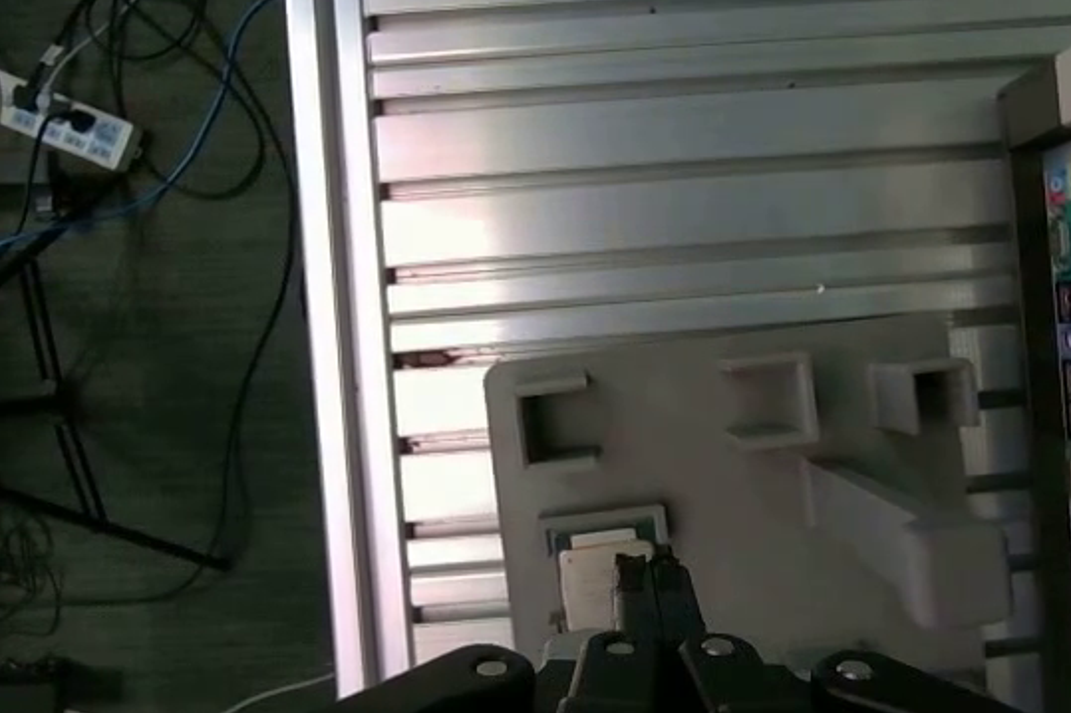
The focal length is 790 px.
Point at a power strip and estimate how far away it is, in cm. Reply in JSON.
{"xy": [112, 142], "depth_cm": 116.9}
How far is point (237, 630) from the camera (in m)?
1.190
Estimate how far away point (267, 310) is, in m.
1.198
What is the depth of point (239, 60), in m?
1.197
